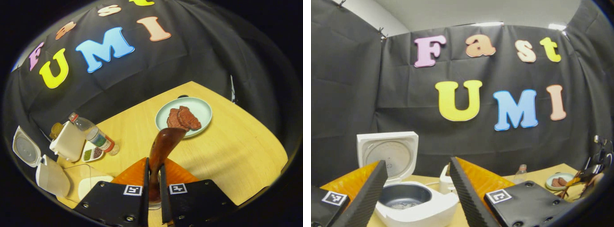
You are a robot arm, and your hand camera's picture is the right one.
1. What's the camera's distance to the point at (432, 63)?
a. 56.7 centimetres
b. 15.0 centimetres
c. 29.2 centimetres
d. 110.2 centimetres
d.
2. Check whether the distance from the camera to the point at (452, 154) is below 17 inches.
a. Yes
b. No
b.
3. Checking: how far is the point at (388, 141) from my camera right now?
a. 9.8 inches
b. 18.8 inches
b.
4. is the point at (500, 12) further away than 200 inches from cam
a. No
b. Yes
a.
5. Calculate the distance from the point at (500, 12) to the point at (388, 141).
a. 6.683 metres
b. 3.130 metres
b.
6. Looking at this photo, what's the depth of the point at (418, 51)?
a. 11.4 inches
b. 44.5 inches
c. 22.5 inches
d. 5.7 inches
b.
